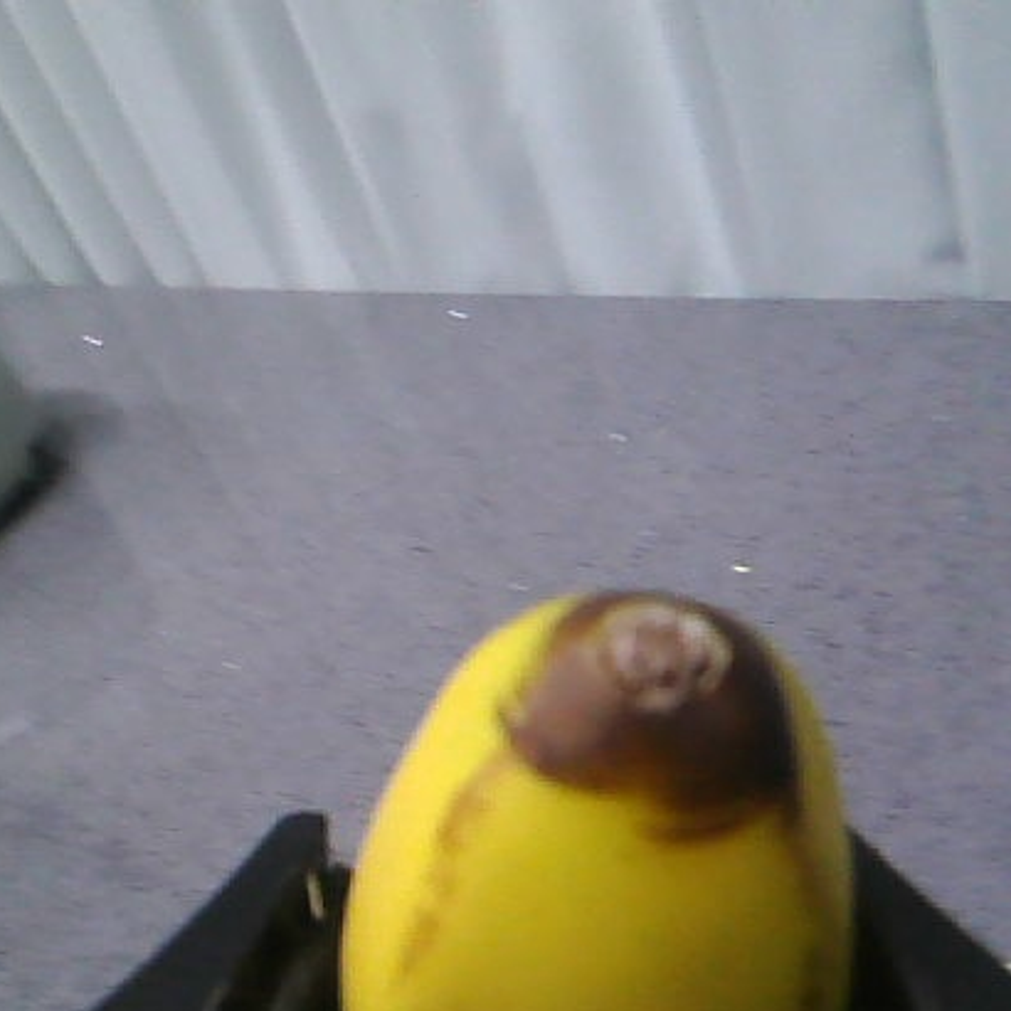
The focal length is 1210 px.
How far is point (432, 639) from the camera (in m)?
0.563
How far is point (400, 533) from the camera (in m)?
0.644
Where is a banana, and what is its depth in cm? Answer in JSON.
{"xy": [595, 943], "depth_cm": 7.5}
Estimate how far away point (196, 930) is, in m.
0.086
